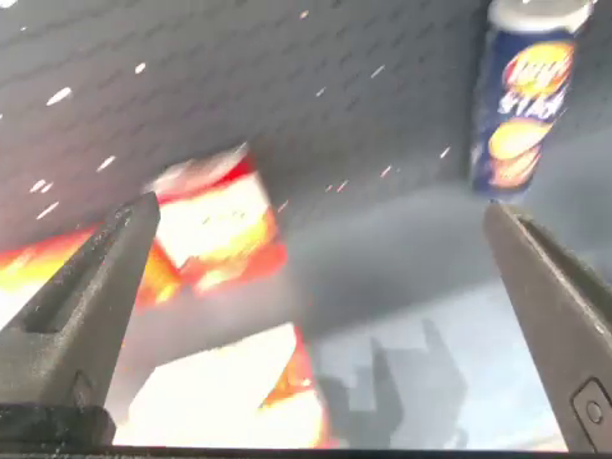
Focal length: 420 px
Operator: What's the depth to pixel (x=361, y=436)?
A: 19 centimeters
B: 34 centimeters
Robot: B
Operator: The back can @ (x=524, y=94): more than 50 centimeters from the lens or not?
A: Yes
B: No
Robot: B
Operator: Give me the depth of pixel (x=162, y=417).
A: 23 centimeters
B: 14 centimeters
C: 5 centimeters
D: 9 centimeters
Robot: A
